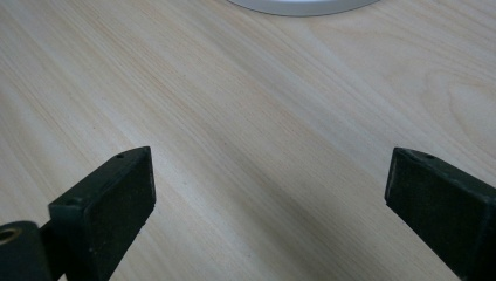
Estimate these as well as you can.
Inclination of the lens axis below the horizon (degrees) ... 75
